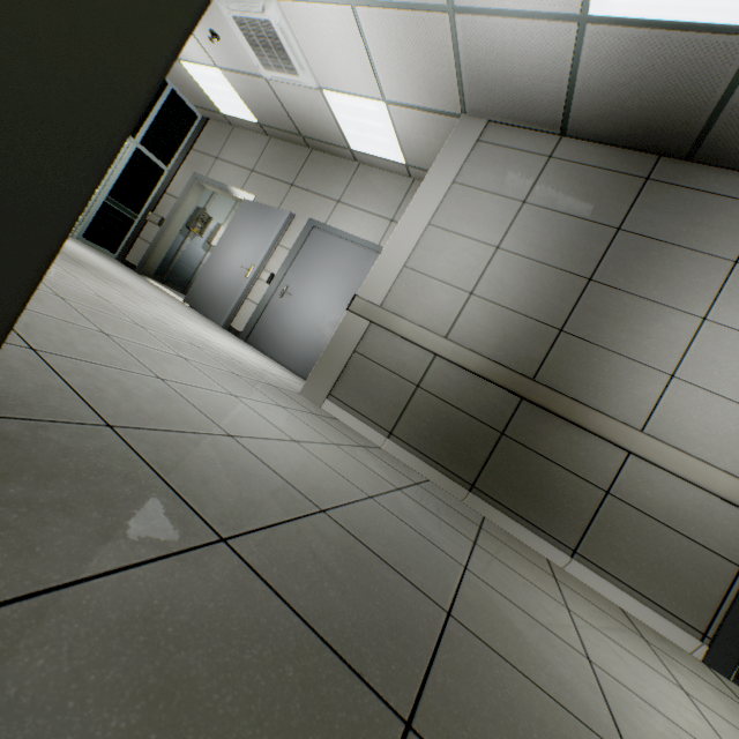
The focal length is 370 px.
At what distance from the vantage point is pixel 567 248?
125 inches

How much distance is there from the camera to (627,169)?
10.3 feet

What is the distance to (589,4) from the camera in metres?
2.40

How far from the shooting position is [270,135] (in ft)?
21.2

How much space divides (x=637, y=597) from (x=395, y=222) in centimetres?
481

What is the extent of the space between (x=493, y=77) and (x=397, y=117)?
54.8 inches

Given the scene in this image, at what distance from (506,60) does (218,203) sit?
7014 mm

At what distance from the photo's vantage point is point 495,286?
3305mm

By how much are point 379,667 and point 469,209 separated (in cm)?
366

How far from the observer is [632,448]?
2.66 meters

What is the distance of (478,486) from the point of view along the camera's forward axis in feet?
9.82

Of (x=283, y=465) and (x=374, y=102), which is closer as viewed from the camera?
(x=283, y=465)

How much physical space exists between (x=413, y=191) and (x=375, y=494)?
473 cm

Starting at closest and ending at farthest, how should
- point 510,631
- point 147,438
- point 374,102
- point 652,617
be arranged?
point 147,438 < point 510,631 < point 652,617 < point 374,102

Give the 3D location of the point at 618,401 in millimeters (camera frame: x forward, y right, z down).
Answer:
(2795, 1882, 240)

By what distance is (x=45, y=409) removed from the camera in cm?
94

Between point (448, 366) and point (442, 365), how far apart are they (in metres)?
0.05

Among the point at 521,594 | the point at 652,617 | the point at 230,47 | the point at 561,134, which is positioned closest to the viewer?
the point at 521,594

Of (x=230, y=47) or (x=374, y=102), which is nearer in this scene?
(x=374, y=102)

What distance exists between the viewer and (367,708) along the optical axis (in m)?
0.62

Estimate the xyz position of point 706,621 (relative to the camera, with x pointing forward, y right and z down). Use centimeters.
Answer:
(237, 215, 162)

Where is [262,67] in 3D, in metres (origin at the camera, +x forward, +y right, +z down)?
(4.73, -1.37, -3.87)
